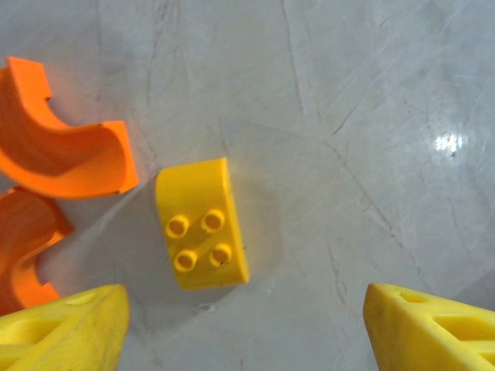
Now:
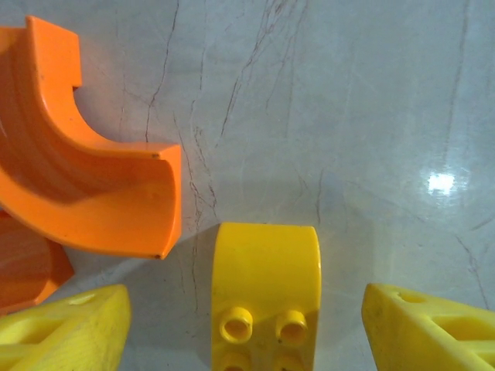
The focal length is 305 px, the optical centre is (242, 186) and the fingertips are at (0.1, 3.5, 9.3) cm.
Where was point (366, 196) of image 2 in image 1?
[254, 127]
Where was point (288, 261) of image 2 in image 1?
[204, 180]
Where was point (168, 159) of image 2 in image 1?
[111, 127]
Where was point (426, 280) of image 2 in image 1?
[314, 179]
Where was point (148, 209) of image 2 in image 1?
[108, 165]
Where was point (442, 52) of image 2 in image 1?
[273, 20]
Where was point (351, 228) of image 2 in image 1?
[250, 152]
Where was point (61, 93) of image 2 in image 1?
[37, 103]
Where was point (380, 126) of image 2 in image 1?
[248, 77]
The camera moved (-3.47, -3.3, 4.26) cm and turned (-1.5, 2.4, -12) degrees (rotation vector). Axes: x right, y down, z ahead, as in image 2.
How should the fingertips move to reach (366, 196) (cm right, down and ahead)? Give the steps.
In image 1: (254, 127)
Lens distortion: small
Corrected for the turn = (254, 127) rotated by (1.5, -2.4, 12) degrees = (254, 121)
Parallax in x = 254 − 366 = -112 px
Pixels from centre = 254 − 242 = 12 px
Depth = (focal length × move right − pixels from centre × move ahead) / parallax = (305 × (-3.47) − 12 × 4.26) / (-112) = (-1058.35 − 51.12) / (-112) = -1109.47 / (-112) = 9.9 cm
Right of the camera = (x − centre x) × depth / focal length = (366 − 242) × 9.9 / 305 = 4.0 cm
Down from the camera = (y − centre y) × depth / focal length = (196 − 186) × 9.9 / 305 = 0.3 cm
From the fingertips = (right, down, depth) − fingertips = (4.0, 0.3, 9.9) − (0.1, 3.5, 9.3) = (3.9, -3.2, 0.6) cm
Between the fingers? no
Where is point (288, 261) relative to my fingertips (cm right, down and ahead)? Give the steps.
In image 1: (204, 180)
Lens distortion: small
Corrected for the turn = (204, 180) rotated by (1.5, -2.4, 12) degrees = (194, 163)
Parallax in y = 163 − 261 = -98 px
Pixels from centre = 163 − 186 = -23 px
Depth = (focal length × move down − pixels from centre × move ahead) / parallax = (305 × (-3.3) − (-23) × 4.26) / (-98) = (-1006.5 − (-97.98)) / (-98) = -908.52 / (-98) = 9.3 cm
Right of the camera = (x − centre x) × depth / focal length = (288 − 242) × 9.3 / 305 = 1.4 cm
Down from the camera = (y − centre y) × depth / focal length = (261 − 186) × 9.3 / 305 = 2.3 cm
From the fingertips = (right, down, depth) − fingertips = (1.4, 2.3, 9.3) − (0.1, 3.5, 9.3) = (1.3, -1.2, 0.0) cm
Between the fingers? maybe
